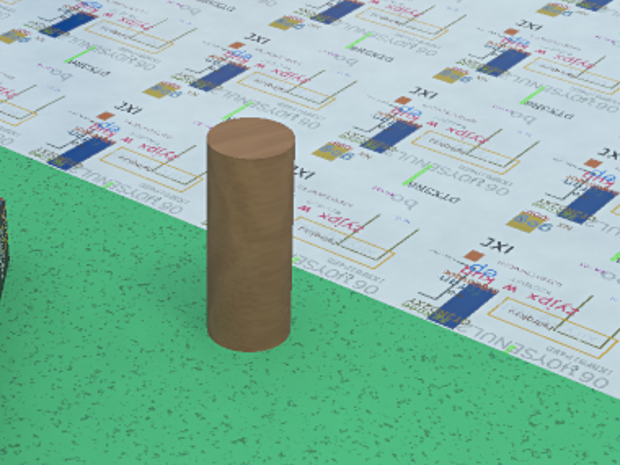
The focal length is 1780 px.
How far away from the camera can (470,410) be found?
2.266ft

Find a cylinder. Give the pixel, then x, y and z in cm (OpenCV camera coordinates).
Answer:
[250,232], at (-2.3, 0.0, 69.0)

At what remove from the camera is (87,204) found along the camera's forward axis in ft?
2.683

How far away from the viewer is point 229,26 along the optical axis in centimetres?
263.7

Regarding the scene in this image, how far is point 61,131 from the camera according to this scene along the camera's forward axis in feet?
7.671

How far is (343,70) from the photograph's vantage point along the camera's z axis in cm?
251.5

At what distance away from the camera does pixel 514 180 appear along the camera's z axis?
7.396ft

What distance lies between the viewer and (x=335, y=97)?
244.4 centimetres
